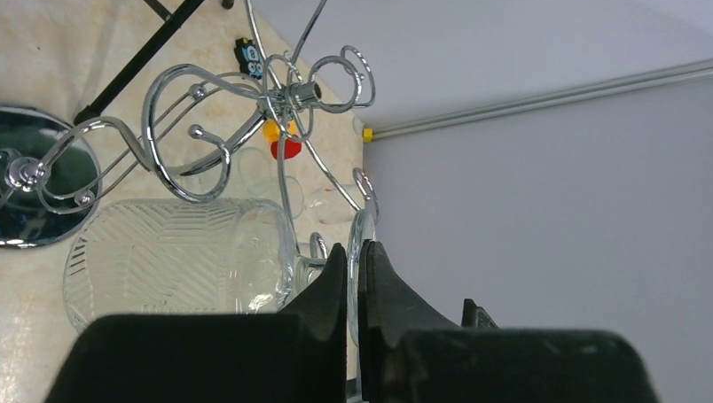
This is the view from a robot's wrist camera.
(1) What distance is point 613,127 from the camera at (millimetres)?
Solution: 903 mm
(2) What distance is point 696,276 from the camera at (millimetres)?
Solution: 748 mm
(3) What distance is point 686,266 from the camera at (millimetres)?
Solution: 761 mm
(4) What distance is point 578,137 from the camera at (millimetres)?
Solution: 933 mm
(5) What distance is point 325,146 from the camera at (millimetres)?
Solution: 933 mm
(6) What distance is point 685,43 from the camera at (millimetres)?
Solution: 794 mm
